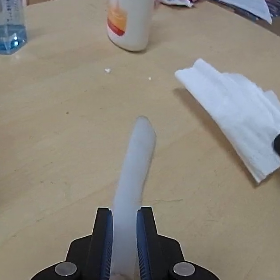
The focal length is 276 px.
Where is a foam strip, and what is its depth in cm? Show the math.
Location: (133, 174)
Edges: (113, 199), (141, 203)
Span in pixels = sqrt((141 - 113)^2 + (203 - 199)^2) = 28 px
Real span: about 1.6 cm
Depth = focal length * real span / span in pixels = 276 * 1.6 / 28 = 15.8 cm
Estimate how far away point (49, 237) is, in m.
0.14
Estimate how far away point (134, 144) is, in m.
0.18
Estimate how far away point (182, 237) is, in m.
0.14
